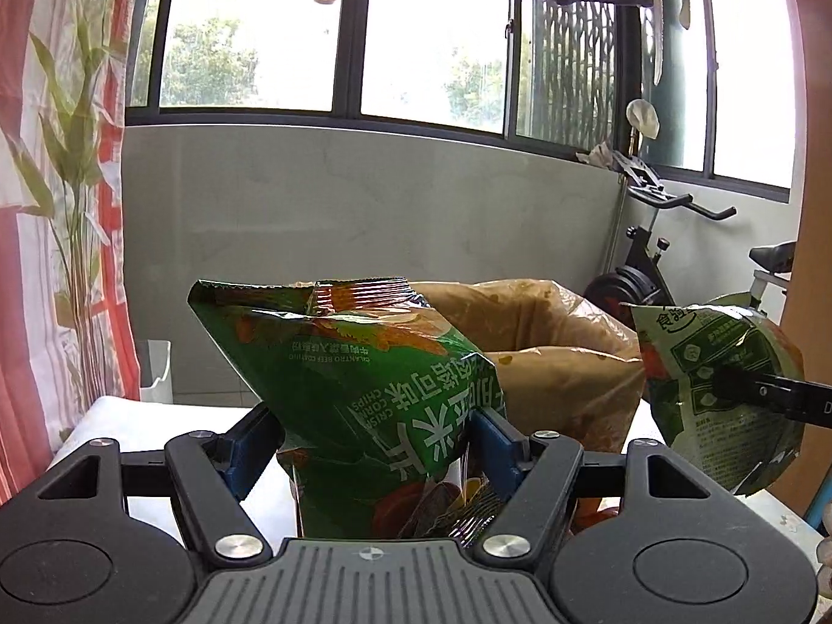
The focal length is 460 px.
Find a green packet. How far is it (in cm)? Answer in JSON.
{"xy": [372, 384], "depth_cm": 11.4}
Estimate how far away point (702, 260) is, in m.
1.526
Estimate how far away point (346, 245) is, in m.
1.643
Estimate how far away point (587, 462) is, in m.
0.090
